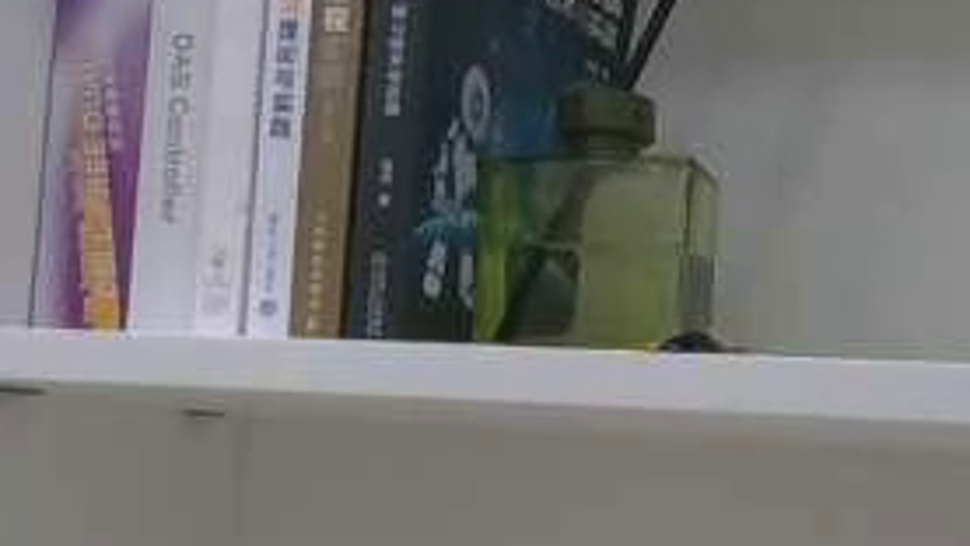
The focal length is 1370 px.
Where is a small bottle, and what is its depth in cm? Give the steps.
Position in the image: (593, 229)
Opposite edges: (480, 211), (711, 220)
Size in the image = √((711 − 480)² + (220 − 211)²) = 231 px
Real size ≈ 9.3 cm
Distance = focal length × real size / size in the image = 1370 × 9.3 / 231 = 55.2 cm
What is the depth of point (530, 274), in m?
0.546
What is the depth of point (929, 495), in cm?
62.6
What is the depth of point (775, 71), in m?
0.656
